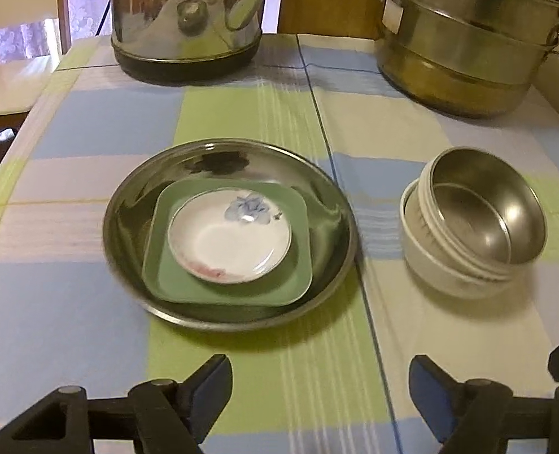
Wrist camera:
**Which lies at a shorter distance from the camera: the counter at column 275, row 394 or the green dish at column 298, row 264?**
The counter.

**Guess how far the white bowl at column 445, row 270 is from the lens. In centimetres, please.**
28.7 cm.

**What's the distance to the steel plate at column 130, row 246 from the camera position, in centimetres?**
32.8 cm.

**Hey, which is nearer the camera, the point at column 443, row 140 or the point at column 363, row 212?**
The point at column 363, row 212.

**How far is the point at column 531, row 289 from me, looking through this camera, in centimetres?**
35.5 cm.

